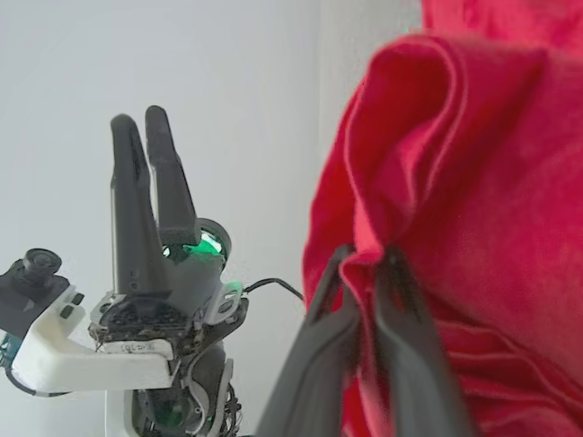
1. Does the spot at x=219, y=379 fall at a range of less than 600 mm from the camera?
Yes
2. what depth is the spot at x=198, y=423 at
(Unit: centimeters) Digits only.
27.8
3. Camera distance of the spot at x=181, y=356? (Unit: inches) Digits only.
9.1
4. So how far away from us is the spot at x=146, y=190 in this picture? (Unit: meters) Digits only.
0.226
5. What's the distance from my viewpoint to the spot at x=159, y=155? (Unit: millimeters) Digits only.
266
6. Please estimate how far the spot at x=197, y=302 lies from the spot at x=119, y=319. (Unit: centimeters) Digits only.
3.8
